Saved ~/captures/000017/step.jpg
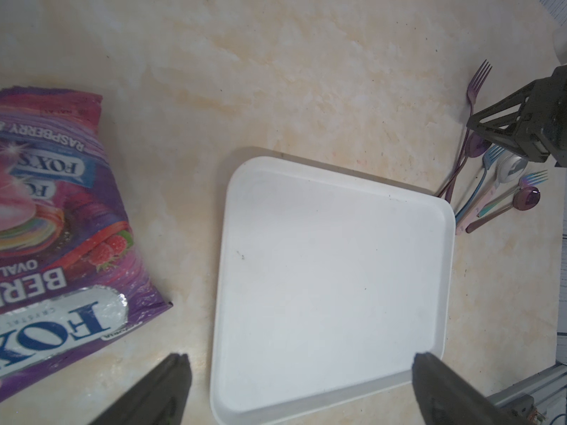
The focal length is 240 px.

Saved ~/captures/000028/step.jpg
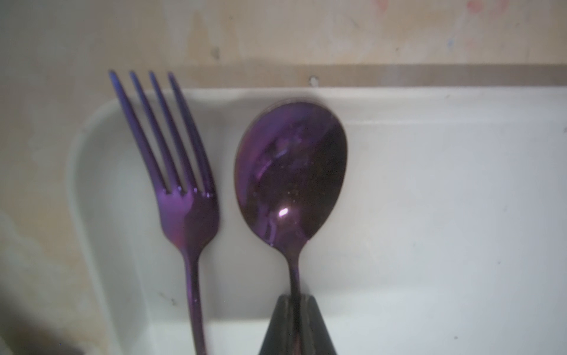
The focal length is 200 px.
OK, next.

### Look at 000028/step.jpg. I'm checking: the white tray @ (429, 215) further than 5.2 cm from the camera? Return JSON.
{"estimate": true}

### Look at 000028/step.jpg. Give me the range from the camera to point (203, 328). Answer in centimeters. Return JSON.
{"estimate_cm": 8.9}

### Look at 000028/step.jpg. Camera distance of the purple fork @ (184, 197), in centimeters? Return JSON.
{"estimate_cm": 7.3}

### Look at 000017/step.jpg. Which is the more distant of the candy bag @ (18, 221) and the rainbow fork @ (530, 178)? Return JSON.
{"estimate": "rainbow fork"}

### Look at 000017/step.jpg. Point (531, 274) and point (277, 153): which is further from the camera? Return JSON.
{"estimate": "point (531, 274)"}

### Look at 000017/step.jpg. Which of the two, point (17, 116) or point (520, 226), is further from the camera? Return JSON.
{"estimate": "point (520, 226)"}

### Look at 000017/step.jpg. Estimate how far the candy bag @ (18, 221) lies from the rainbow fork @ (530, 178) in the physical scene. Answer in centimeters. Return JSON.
{"estimate_cm": 69.4}

